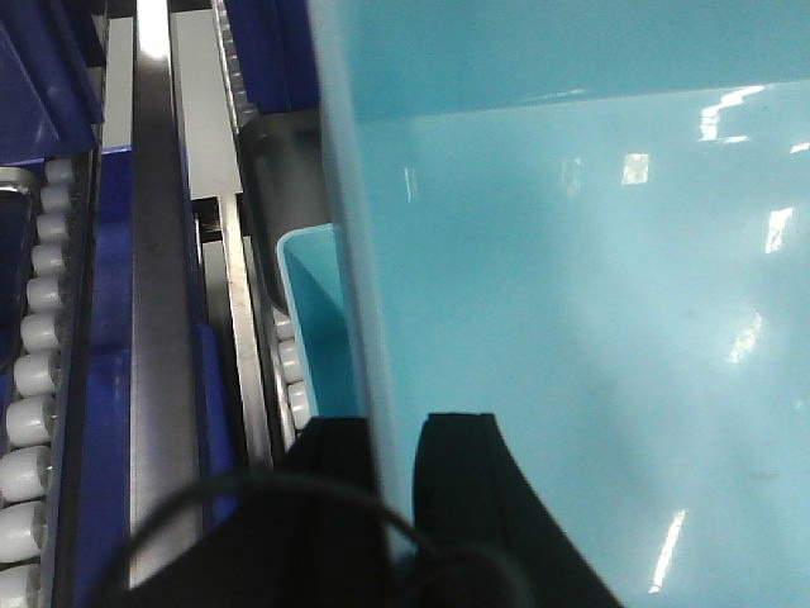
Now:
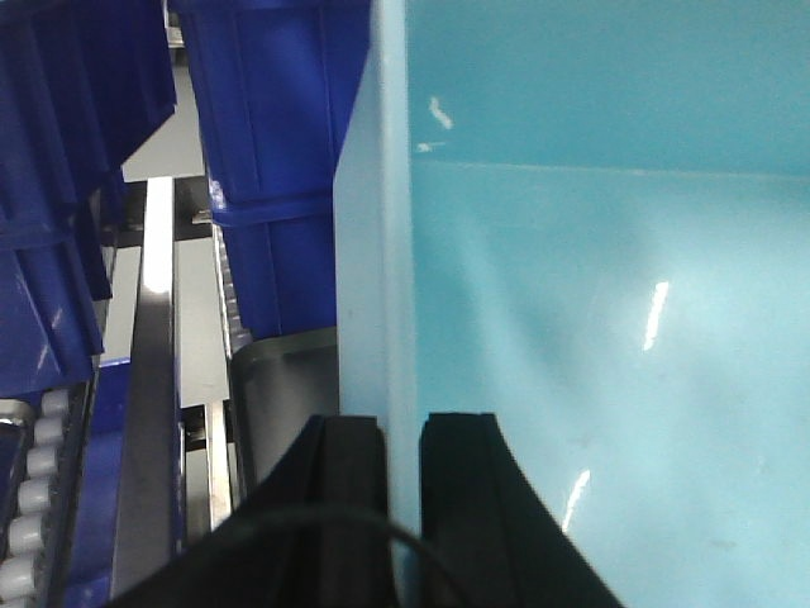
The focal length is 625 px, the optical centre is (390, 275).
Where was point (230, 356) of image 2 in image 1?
[238, 130]
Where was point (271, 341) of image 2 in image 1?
[280, 116]
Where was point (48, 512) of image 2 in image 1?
[64, 275]
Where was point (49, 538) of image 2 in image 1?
[68, 299]
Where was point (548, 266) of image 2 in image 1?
out of view
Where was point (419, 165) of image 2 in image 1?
out of view
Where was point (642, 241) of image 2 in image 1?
out of view
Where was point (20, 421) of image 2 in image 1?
[26, 189]
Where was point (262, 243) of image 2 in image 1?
[266, 0]
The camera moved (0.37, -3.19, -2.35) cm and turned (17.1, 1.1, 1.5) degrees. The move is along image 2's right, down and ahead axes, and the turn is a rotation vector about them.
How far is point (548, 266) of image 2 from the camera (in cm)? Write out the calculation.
Match in image 1: out of view, so can't triangulate
Depth ≈ 22.4 cm
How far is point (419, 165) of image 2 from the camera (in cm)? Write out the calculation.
Match in image 1: out of view, so can't triangulate
Depth ≈ 24.6 cm
